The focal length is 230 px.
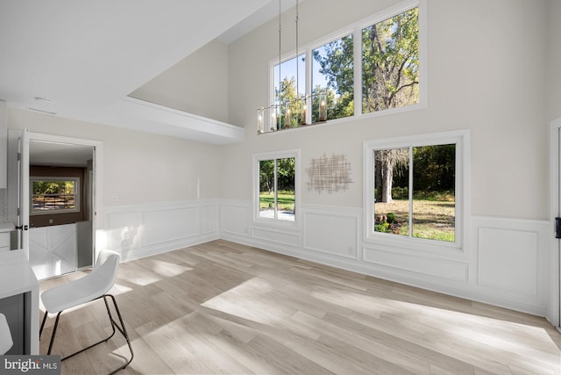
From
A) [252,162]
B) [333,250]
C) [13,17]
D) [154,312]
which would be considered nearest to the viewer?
[13,17]

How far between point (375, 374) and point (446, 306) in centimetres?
159

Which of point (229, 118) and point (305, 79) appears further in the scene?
point (229, 118)

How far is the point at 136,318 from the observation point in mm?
2441

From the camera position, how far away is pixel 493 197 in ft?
9.11

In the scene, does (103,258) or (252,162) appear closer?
(103,258)

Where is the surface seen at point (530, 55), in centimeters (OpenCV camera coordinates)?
(274, -144, 256)

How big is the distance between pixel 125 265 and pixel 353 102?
4774mm

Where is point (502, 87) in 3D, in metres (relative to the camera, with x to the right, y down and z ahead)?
(2.56, -1.15, 2.70)

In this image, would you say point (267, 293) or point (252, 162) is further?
point (252, 162)

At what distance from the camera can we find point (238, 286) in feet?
10.6

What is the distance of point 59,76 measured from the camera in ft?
7.46

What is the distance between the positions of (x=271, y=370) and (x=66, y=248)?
415 cm

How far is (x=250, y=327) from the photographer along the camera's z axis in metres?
2.31

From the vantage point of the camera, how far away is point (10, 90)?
256cm

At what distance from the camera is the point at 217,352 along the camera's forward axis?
196 centimetres

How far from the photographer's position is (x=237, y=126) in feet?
18.1

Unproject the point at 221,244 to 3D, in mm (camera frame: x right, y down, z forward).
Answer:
(-1353, 1303, 5355)

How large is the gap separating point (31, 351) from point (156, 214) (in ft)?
11.1

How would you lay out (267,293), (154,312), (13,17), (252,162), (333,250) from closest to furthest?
(13,17), (154,312), (267,293), (333,250), (252,162)

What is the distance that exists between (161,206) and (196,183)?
925 mm

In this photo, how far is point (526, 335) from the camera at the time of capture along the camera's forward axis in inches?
86.8

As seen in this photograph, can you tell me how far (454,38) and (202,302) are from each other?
4554mm
